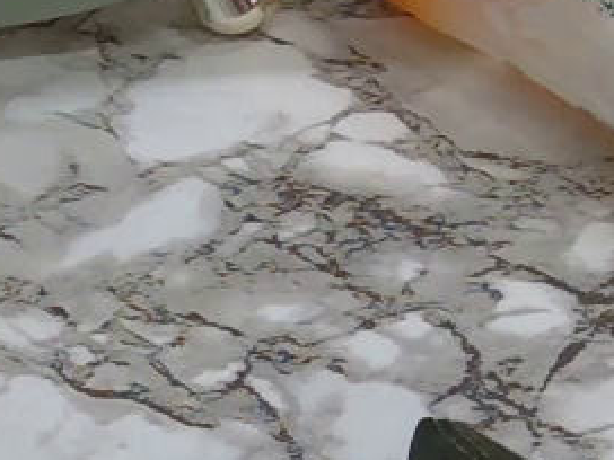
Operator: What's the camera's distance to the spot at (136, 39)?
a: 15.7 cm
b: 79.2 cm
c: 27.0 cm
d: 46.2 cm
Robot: c
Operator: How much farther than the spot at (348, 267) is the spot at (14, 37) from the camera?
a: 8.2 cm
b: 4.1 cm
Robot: b
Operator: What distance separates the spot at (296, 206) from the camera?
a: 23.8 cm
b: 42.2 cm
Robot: a
